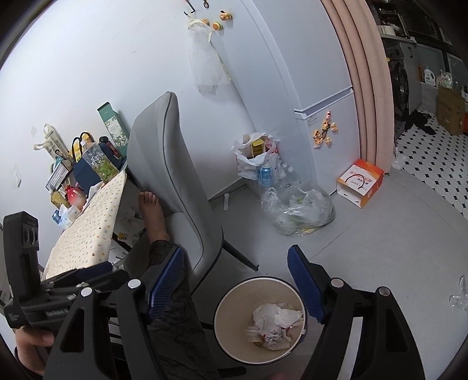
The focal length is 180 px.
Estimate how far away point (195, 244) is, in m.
0.598
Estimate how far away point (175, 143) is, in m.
0.409
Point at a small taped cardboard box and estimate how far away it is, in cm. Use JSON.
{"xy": [361, 180], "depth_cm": 83.4}
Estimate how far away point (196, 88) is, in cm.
92.0
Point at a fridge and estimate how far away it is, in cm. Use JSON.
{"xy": [280, 52], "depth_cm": 47.5}
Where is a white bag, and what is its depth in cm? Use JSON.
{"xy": [246, 167], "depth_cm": 103.5}
